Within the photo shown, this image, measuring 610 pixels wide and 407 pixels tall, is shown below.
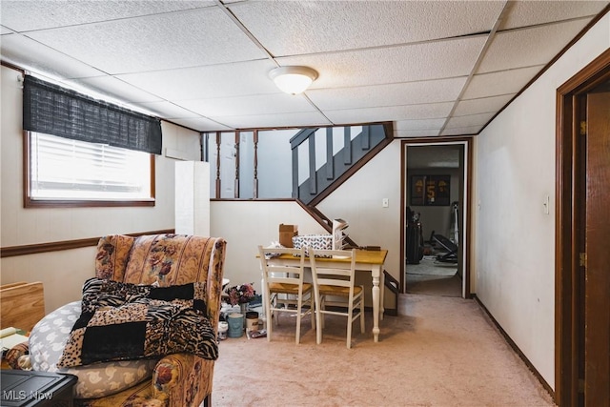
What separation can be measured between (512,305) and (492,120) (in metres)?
1.98

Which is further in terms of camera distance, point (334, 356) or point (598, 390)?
point (334, 356)

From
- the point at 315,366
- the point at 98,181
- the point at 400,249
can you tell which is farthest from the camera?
the point at 400,249

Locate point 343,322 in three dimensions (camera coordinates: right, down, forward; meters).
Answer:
(0.41, 1.27, 3.74)

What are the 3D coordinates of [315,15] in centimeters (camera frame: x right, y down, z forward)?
(5, -92, 173)

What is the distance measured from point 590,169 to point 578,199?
7.3 inches

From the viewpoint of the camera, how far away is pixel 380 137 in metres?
4.88

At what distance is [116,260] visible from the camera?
6.73 ft

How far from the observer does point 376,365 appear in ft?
8.99

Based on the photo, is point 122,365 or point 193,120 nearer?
point 122,365

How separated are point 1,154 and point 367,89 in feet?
8.74

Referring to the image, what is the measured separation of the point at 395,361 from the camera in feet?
9.21

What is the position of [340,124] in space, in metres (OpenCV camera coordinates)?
(0.43, -0.96, 4.25)

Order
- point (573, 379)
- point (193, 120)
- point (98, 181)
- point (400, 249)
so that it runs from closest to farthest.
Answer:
point (573, 379) → point (98, 181) → point (193, 120) → point (400, 249)

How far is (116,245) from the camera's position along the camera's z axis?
208 centimetres

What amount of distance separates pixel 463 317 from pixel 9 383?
155 inches

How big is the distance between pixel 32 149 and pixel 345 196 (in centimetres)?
354

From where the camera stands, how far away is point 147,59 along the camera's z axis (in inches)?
90.0

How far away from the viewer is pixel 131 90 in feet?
9.64

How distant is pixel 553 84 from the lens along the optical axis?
7.39 ft

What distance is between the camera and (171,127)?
4.14 meters

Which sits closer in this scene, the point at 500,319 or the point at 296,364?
the point at 296,364

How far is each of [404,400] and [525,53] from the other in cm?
229
